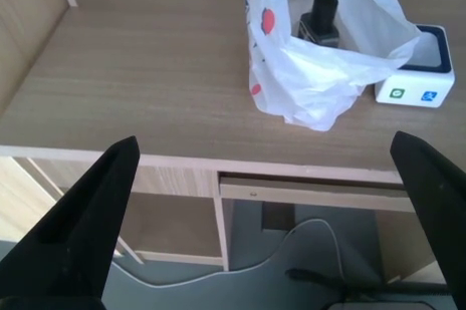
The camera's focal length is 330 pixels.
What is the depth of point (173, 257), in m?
0.985
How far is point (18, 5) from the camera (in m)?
0.518
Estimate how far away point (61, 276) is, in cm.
7.6
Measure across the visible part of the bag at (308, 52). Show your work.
True size ≈ 20.0 cm
Edge pixels: (249, 52), (412, 52)
Apparent size = 412 − 249 = 163 px
